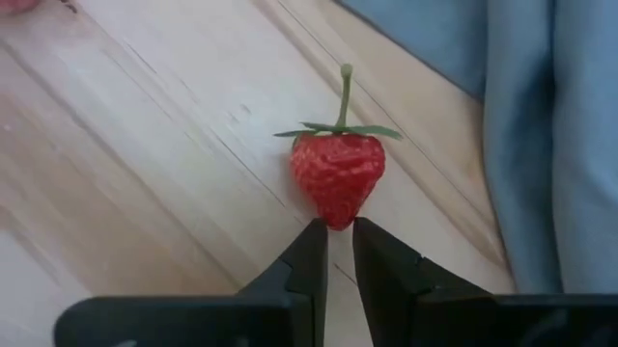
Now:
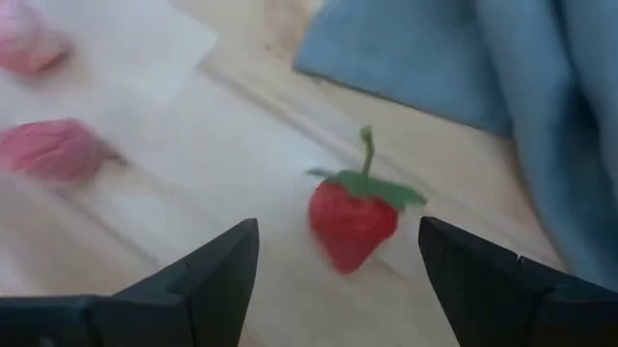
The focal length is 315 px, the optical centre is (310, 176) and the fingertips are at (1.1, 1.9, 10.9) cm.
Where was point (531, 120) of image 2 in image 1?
[502, 84]
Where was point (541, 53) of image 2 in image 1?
[530, 16]
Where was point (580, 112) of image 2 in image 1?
[545, 84]
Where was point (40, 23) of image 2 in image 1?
out of view
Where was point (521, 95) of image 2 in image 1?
[503, 55]
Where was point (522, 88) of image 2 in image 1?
[505, 48]
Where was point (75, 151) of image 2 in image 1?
out of view
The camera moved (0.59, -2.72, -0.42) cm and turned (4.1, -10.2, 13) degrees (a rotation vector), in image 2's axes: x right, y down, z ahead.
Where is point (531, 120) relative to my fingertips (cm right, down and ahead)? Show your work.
Same point in image 1: (502, 84)
Lens distortion: small
Corrected for the turn = (502, 84) rotated by (-4.1, 10.2, -13) degrees = (555, 46)
Disparity in y = 46 - 120 = -74 px
Pixels from centre = 46 - 176 = -130 px
Depth = (focal length × move down - pixels from centre × move ahead) / disparity = (315 × (-2.72) - (-130) × (-0.42)) / (-74) = (-856.8 - 54.6) / (-74) = -911.4 / (-74) = 12.3 cm
Right of the camera = (x - centre x) × depth / focal length = (531 - 310) × 12.3 / 315 = 8.6 cm
Down from the camera = (y - centre y) × depth / focal length = (120 - 176) × 12.3 / 315 = -2.2 cm
From the fingertips = (right, down, depth) - fingertips = (8.6, -2.2, 12.3) - (1.1, 1.9, 10.9) = (7.5, -4.1, 1.4) cm
If I closed now, would that point be between the fingertips? no
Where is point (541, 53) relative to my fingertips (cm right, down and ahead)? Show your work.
Same point in image 1: (530, 16)
Lens distortion: small
Corrected for the turn = (530, 16) rotated by (-4.1, 10.2, -13) degrees = (567, -33)
Disparity in y = -33 - 53 = -86 px
Pixels from centre = -33 - 176 = -209 px
Depth = (focal length × move down - pixels from centre × move ahead) / disparity = (315 × (-2.72) - (-209) × (-0.42)) / (-86) = (-856.8 - 87.78) / (-86) = -944.58 / (-86) = 11.0 cm
Right of the camera ≈ 8.2 cm
Down from the camera ≈ -4.4 cm
From the fingertips = (right, down, depth) - fingertips = (8.2, -4.4, 11.0) - (1.1, 1.9, 10.9) = (7.1, -6.3, 0.1) cm
If I closed now, would that point be between the fingertips? no
